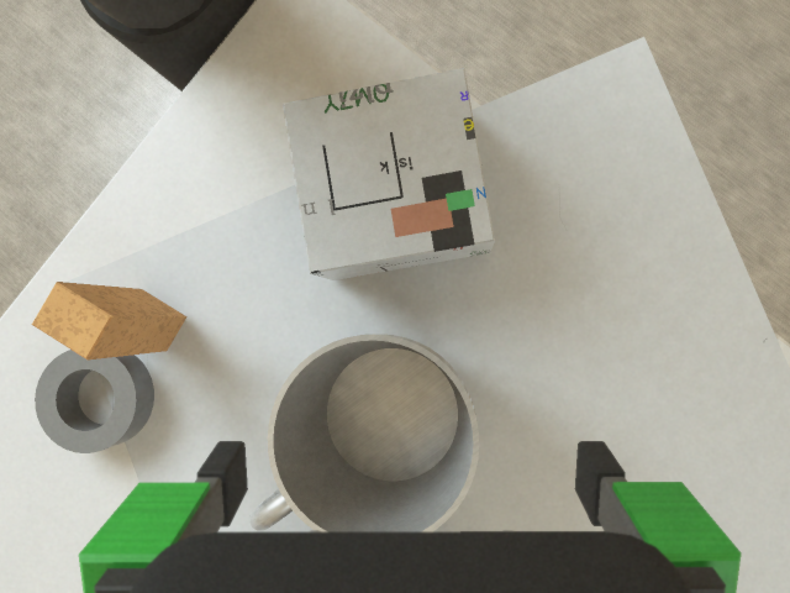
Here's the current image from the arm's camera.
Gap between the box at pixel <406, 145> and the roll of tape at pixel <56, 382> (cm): 11
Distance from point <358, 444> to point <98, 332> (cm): 14
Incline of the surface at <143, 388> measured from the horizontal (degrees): 90
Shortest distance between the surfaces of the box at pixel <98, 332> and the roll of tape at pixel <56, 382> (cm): 1
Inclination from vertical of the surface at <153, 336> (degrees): 0
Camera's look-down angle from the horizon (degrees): 83
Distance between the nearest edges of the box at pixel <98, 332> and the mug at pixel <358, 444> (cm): 8
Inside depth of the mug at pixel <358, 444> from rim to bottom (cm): 7
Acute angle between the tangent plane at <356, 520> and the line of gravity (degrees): 3
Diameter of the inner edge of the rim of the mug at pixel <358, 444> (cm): 8
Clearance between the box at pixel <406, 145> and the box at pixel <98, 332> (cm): 8
